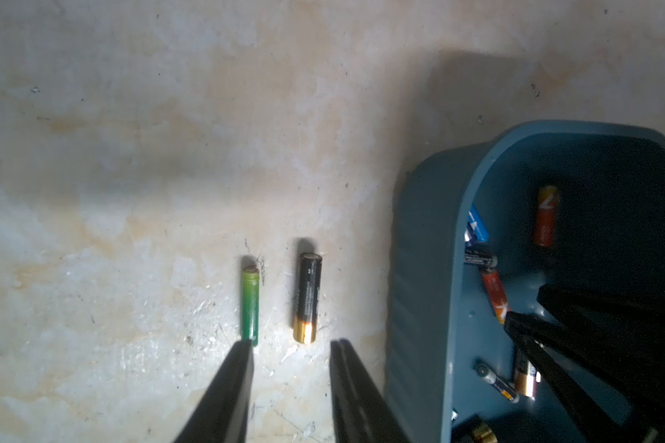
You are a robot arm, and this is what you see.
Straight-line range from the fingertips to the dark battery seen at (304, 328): 7.6 centimeters.
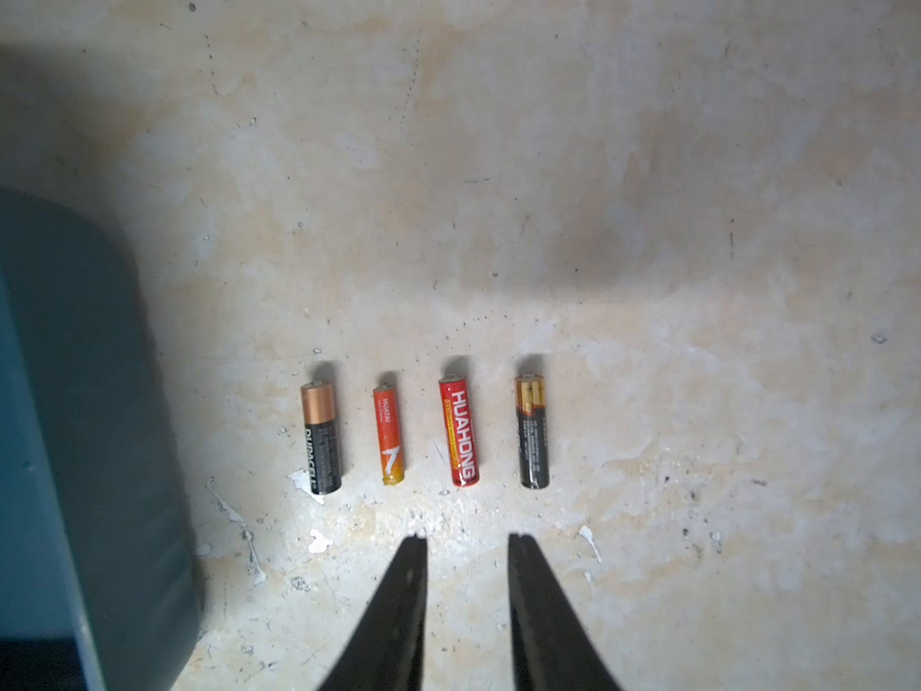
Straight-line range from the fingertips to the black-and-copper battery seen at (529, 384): 9.4 centimeters.
